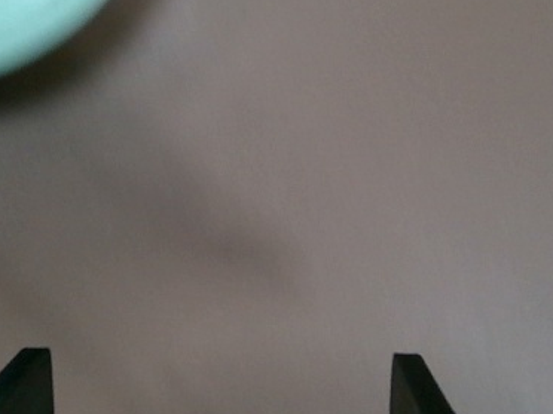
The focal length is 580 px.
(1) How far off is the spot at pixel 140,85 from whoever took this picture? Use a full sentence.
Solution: The distance between the lens and the spot at pixel 140,85 is 245 millimeters.
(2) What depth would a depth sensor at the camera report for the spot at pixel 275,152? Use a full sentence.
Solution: In this image, the depth of the spot at pixel 275,152 is roughly 248 millimeters.
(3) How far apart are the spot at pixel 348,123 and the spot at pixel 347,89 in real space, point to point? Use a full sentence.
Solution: A straight line from the spot at pixel 348,123 to the spot at pixel 347,89 would be 15 millimeters long.
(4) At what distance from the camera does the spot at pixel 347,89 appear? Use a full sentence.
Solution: In camera coordinates, the spot at pixel 347,89 has a depth of 249 millimeters.
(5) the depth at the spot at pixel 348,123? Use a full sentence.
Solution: In this image, the depth of the spot at pixel 348,123 is roughly 249 millimeters.
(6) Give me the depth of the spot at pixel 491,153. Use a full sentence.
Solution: Along the camera's viewing axis, the spot at pixel 491,153 is 251 millimeters out.
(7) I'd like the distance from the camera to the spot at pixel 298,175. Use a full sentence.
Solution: Along the camera's viewing axis, the spot at pixel 298,175 is 248 millimeters out.
